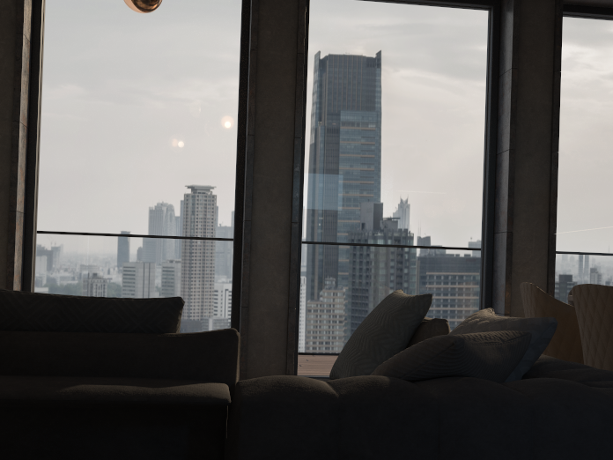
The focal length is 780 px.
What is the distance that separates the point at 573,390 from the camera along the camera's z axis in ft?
5.63

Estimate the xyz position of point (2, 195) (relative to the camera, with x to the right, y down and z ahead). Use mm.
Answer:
(-2054, -233, 5273)

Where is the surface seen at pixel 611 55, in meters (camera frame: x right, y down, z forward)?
(2.40, -1.37, 6.17)

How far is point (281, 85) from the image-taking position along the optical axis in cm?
556

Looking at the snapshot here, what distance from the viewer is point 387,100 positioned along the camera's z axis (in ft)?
19.4

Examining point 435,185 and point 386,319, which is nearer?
point 386,319

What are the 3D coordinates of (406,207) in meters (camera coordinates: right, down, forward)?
(0.76, -0.17, 5.90)

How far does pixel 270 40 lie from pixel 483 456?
4.39 m

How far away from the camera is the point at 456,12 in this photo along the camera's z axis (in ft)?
19.8

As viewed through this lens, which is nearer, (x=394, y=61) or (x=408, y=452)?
(x=408, y=452)

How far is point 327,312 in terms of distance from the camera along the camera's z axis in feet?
19.0

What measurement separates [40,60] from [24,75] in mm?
256

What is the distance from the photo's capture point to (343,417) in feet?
5.25

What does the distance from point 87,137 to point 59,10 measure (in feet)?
3.04

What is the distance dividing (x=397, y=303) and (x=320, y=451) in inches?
59.8

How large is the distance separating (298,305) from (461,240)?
1356 millimetres

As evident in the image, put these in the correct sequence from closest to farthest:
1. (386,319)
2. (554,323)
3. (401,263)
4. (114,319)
1. (114,319)
2. (554,323)
3. (386,319)
4. (401,263)

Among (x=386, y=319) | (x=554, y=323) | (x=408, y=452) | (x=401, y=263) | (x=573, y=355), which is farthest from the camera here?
(x=401, y=263)

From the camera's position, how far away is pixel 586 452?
1643 mm

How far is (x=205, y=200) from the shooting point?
18.7 ft

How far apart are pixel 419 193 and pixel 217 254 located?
1595 millimetres

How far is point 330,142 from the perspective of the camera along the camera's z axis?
585 centimetres
